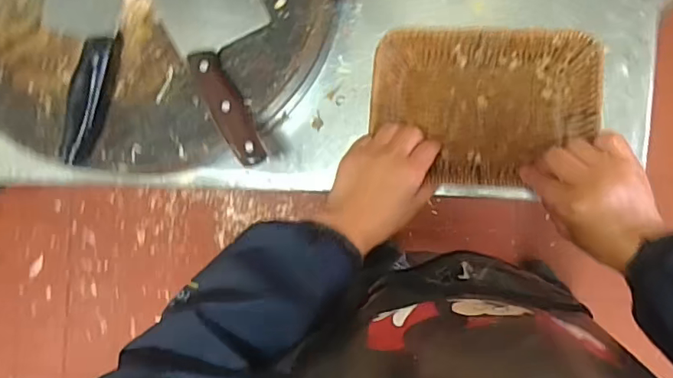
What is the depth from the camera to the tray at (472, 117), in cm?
49.9
